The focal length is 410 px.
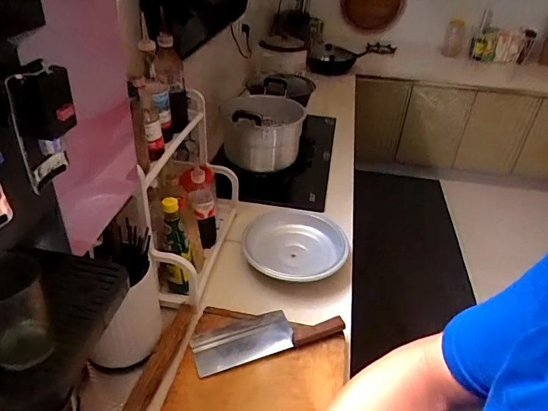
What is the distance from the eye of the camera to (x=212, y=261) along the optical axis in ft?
3.448

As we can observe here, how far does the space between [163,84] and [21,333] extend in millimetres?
660

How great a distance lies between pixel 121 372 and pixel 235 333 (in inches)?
9.19

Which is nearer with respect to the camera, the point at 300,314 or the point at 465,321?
the point at 465,321

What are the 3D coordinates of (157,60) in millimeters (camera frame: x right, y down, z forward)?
(-252, -315, 891)

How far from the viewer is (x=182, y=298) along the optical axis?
93.5 centimetres

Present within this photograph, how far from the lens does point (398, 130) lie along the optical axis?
2585 mm

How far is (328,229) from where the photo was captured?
3.672 ft

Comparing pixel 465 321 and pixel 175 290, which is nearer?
pixel 465 321

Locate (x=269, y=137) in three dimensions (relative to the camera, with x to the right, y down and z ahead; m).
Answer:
(-0.014, -0.199, 1.206)

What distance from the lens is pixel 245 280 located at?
3.308ft

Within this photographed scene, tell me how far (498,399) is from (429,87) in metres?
2.381

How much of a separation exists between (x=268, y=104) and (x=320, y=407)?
3.010ft

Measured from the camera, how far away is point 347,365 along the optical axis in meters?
0.800

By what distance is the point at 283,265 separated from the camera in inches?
41.31

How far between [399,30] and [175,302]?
2149mm

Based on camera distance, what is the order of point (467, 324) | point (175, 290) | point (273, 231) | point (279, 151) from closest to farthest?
1. point (467, 324)
2. point (175, 290)
3. point (273, 231)
4. point (279, 151)

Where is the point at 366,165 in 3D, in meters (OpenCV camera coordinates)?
(0.596, -0.258, 2.650)

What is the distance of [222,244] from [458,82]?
6.389ft

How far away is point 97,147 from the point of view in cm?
110.2

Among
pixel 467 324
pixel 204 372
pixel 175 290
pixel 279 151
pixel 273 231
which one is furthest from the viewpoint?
pixel 279 151

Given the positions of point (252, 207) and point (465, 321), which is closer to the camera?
point (465, 321)

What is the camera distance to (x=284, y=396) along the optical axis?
0.747 metres
